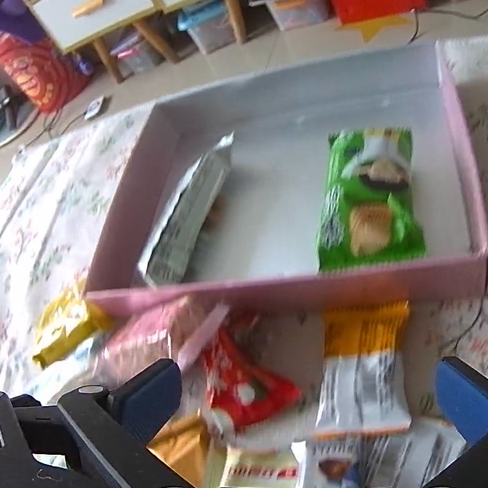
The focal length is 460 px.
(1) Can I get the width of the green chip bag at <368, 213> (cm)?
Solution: Just about 4.4 cm.
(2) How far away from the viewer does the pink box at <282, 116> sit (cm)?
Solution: 35.2 cm, roughly.
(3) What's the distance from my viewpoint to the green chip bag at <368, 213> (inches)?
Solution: 8.7 in from the camera.
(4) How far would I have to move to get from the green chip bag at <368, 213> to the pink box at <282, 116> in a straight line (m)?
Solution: About 0.166 m, straight-line.
